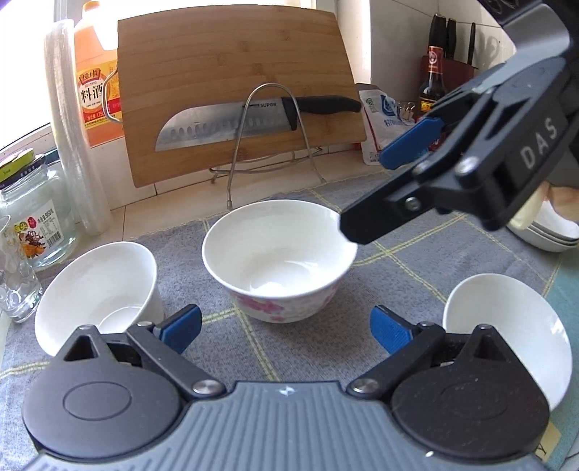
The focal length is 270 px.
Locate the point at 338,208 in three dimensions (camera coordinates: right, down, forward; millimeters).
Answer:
(65, -40, 327)

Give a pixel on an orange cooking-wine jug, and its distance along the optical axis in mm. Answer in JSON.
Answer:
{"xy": [96, 76], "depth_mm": 259}

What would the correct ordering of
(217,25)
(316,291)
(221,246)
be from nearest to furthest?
1. (316,291)
2. (221,246)
3. (217,25)

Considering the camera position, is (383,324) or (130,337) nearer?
(130,337)

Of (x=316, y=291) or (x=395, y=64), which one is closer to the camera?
(x=316, y=291)

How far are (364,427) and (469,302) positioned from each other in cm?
17.3

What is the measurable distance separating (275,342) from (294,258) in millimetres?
81

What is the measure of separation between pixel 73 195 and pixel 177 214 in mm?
154

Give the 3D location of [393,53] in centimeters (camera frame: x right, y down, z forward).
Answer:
(23.2, -40.5, 44.8)

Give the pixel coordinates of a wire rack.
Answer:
(271, 145)

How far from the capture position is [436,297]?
0.208 m

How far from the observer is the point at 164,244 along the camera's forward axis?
276 millimetres

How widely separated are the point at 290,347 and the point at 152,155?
0.265 m

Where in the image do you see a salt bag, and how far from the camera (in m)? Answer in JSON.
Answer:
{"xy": [380, 123], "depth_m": 0.434}

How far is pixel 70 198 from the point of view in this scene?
276 mm

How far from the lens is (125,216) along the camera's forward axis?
13.59 inches

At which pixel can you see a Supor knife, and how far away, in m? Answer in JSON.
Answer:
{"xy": [231, 123], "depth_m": 0.315}

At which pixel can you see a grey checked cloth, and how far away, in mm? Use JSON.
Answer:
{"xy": [416, 261], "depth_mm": 249}

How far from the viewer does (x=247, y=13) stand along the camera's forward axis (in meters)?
0.294

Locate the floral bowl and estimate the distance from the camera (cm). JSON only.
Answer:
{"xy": [278, 257], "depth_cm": 24.1}

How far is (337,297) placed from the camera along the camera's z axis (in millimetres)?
217

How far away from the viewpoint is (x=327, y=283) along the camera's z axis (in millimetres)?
157

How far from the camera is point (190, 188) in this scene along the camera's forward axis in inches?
15.79
